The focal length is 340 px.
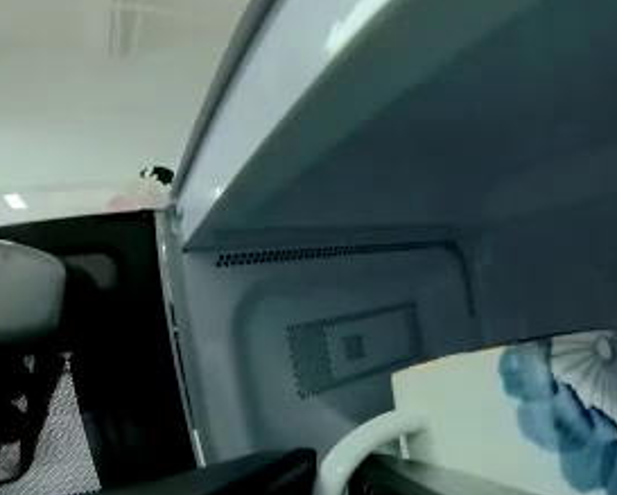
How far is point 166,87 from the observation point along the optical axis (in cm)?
316.6

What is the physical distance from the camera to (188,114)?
328.9 centimetres

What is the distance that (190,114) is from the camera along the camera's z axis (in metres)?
3.292

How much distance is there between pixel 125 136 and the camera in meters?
3.037

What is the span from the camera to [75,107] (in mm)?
2825

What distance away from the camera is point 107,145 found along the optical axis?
9.732 ft

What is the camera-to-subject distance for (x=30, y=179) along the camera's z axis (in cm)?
265.8

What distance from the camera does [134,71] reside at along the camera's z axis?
3.028 meters

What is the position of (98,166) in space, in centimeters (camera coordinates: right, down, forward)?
(-193.7, -77.9, 292.9)
